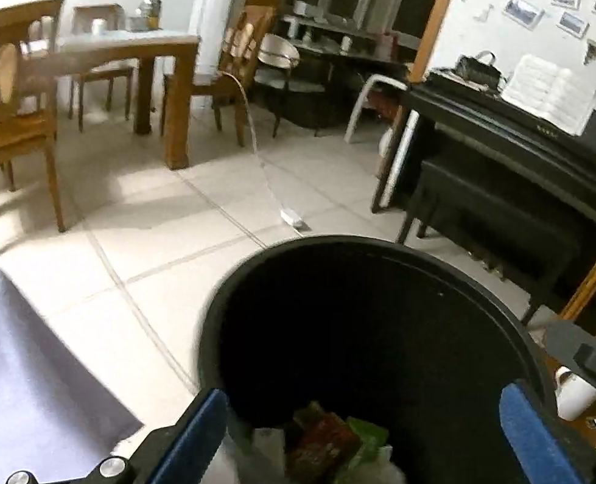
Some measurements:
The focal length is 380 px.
> I'm trying to tell which is farther from the camera, the dining table at (178,100) or the round black trash bin at (500,338). Reply in plain English.
The dining table is further.
> Does the camera see the spot at (67,145) from a shorter distance than the black piano at (525,150)?
no
> Between the black piano at (525,150) and the dining table at (178,100), how far is it? Reply in plain English.
Roughly 175 centimetres in a straight line.
